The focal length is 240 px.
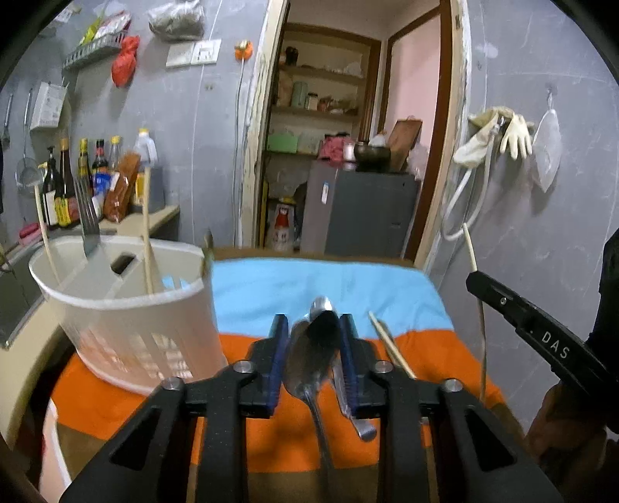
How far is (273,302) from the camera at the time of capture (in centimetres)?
30.6

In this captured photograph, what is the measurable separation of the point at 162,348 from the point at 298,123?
6.766ft

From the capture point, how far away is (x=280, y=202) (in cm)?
184.4

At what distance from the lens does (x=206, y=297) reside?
136 mm

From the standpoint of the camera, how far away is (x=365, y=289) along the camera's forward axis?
36.1 centimetres

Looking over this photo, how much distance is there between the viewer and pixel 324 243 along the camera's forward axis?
49.03 inches

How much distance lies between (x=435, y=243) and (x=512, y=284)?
1.240 feet

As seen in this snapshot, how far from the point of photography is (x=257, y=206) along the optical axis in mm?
770

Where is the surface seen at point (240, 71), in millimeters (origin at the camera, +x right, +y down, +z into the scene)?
(-210, -565, 514)

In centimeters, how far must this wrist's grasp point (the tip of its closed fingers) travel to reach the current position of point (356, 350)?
4.4

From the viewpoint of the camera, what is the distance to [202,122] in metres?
0.571

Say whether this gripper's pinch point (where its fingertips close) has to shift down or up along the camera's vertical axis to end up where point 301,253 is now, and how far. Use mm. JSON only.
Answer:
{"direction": "up", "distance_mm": 48}

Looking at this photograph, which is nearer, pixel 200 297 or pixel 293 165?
pixel 200 297

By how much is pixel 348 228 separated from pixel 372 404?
1172 millimetres

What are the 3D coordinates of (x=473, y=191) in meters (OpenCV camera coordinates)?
(0.649, -0.277, 0.759)

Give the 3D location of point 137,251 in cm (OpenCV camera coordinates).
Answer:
(-14.3, -0.8, 15.8)

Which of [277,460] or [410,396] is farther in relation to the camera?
[277,460]

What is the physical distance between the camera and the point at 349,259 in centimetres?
42.9

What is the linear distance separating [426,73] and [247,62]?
3.724ft

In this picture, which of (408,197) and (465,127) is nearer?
(465,127)

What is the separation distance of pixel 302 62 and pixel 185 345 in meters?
2.221

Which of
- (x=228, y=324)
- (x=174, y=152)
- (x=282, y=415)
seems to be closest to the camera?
(x=282, y=415)

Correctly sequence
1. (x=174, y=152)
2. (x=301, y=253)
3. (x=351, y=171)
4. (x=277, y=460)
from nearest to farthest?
(x=277, y=460) → (x=301, y=253) → (x=174, y=152) → (x=351, y=171)

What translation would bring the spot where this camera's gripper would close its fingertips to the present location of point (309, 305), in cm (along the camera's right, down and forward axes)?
(-0.1, 2.4, 18.7)

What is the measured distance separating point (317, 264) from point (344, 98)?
6.545 feet

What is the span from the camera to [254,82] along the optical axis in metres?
0.545

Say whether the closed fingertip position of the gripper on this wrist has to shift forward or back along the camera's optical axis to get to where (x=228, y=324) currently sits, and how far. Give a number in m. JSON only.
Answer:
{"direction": "forward", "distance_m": 0.130}
